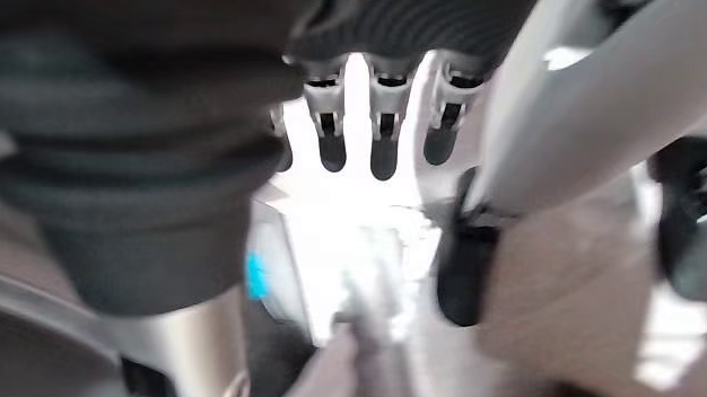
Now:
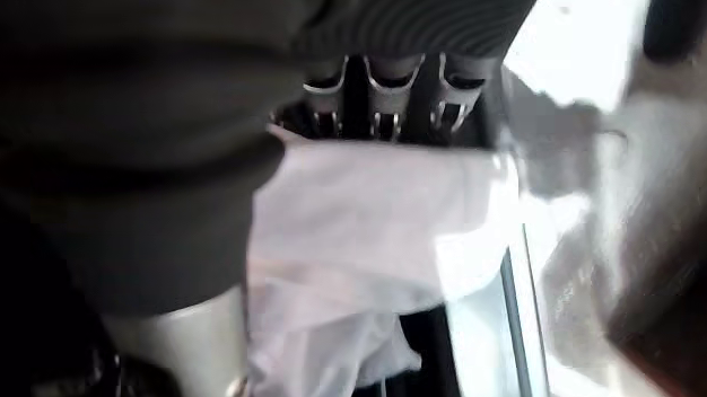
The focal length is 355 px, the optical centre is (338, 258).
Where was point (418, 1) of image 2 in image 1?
on the gripper
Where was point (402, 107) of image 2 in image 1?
on the gripper
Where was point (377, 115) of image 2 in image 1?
on the gripper
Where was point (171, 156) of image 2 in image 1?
on the gripper
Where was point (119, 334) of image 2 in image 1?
on the gripper
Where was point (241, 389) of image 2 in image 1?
on the gripper
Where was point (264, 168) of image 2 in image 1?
on the gripper
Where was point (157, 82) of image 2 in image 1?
on the gripper
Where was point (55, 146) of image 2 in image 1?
on the gripper
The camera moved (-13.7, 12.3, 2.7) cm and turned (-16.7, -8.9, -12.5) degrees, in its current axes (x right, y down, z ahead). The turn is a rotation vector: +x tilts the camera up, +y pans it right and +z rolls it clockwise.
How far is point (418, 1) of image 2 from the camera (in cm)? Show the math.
In image 1: it moves with the camera, so can't triangulate
Depth ≈ 6.1 cm
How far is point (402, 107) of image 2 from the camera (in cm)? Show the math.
In image 1: it moves with the camera, so can't triangulate
Depth ≈ 11.9 cm
